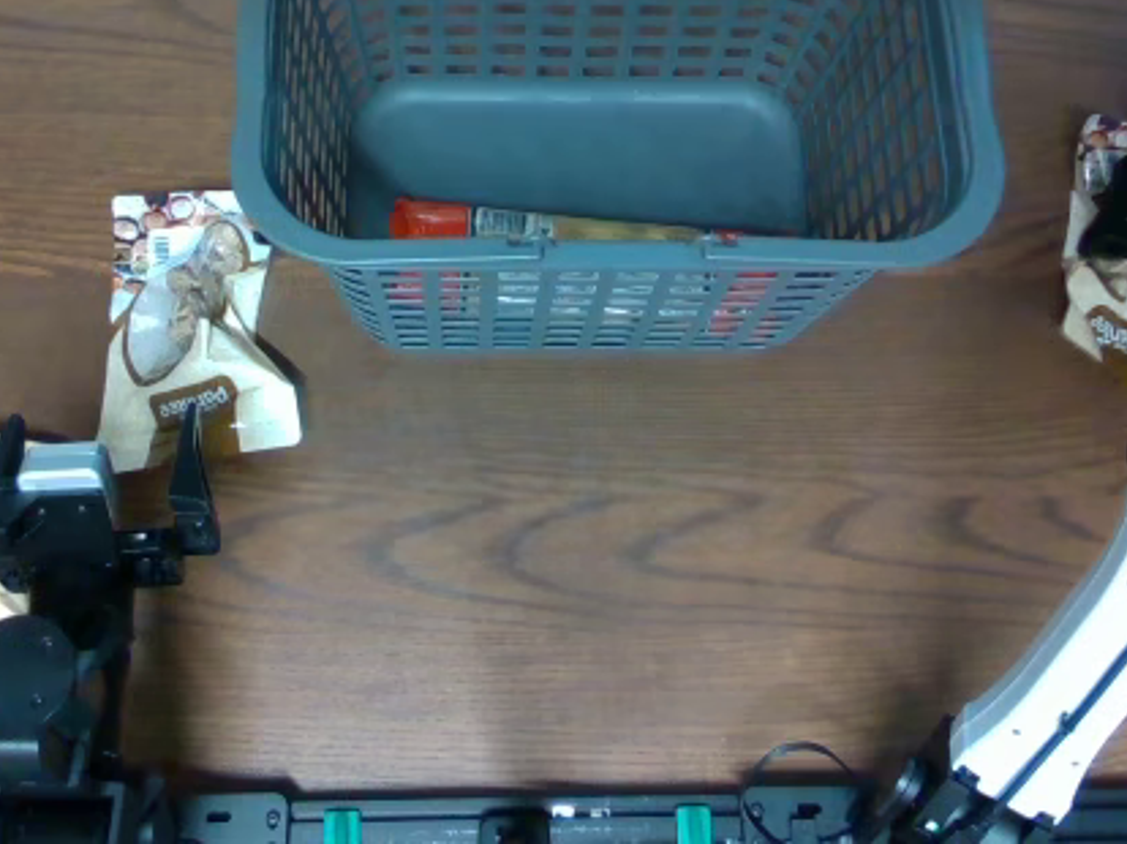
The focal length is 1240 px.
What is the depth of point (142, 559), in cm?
69.7
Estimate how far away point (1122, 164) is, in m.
0.889
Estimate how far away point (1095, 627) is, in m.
0.634
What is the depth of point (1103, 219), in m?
0.884
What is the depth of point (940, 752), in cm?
71.9
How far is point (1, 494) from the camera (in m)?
0.743
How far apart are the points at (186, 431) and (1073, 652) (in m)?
0.503
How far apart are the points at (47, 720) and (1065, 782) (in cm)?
52.6
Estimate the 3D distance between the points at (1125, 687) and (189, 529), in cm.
51.0
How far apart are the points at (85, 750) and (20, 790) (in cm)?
4.1
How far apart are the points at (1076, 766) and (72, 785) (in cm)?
52.1
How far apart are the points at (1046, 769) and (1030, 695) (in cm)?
4.3
